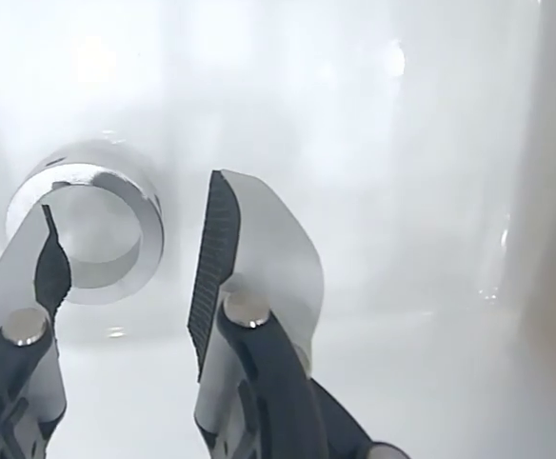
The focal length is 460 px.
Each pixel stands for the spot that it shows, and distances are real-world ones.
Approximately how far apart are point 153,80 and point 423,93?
0.080m

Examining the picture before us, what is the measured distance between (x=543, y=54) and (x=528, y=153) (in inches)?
1.22

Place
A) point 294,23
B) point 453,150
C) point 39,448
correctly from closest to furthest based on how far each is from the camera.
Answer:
point 39,448
point 294,23
point 453,150

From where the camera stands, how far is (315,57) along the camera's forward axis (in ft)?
0.446

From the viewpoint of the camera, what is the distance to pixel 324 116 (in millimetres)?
144

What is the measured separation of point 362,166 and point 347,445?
93 millimetres

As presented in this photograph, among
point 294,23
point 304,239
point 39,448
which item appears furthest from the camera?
point 294,23

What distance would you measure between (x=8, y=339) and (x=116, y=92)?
3.13 inches

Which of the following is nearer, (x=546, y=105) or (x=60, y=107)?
(x=60, y=107)

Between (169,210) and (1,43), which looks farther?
(169,210)

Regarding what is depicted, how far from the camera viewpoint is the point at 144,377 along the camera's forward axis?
17.7 cm

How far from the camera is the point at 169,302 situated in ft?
0.541

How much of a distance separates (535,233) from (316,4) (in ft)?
0.352

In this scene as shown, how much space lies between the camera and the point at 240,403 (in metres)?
0.083

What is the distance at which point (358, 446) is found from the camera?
79 mm

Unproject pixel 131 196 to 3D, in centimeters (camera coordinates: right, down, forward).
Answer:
(-4.3, -0.8, 13.4)

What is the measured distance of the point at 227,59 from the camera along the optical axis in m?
0.130

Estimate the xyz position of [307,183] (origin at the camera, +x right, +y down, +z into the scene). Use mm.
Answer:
(9, -13, 153)

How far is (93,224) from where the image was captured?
0.462 feet

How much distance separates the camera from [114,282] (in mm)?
144

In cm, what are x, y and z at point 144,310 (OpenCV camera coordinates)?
(-4.8, 3.1, 16.4)

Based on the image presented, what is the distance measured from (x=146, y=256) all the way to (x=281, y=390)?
0.080 meters

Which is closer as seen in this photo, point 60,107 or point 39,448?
point 39,448
